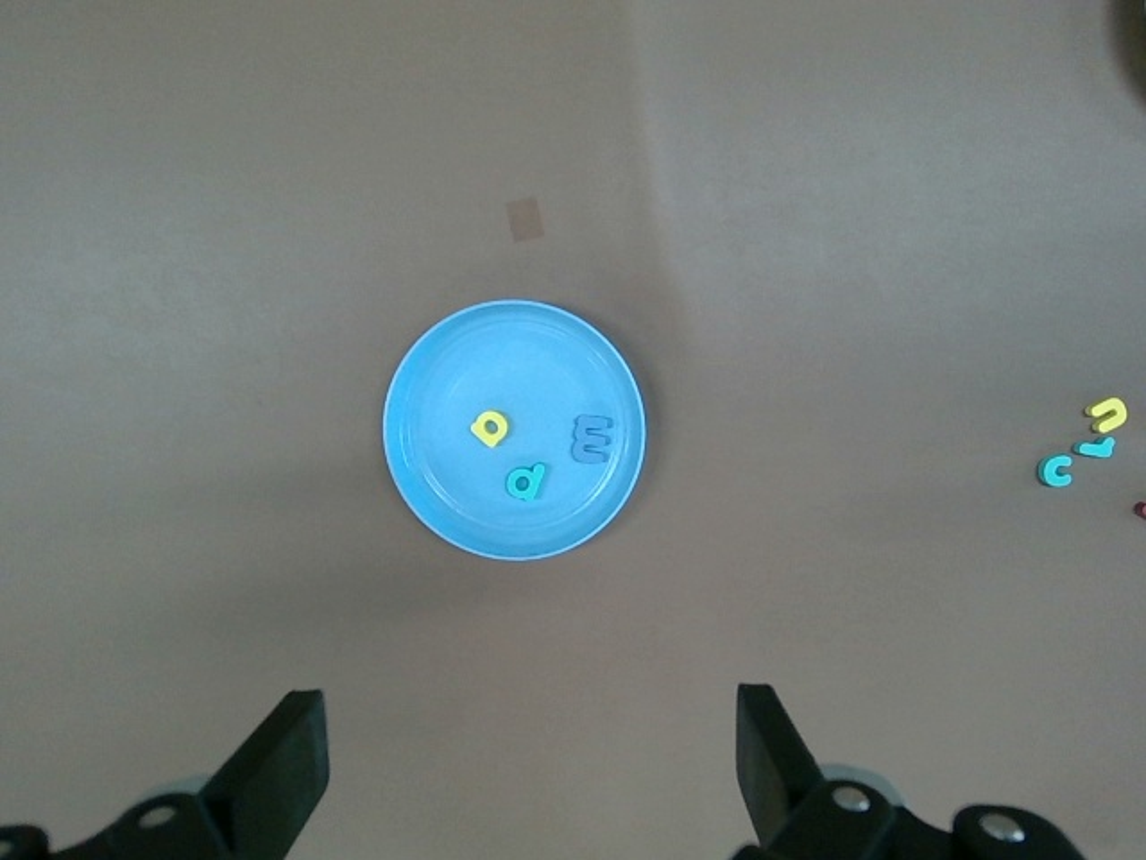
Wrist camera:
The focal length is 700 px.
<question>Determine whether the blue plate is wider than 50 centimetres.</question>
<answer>no</answer>
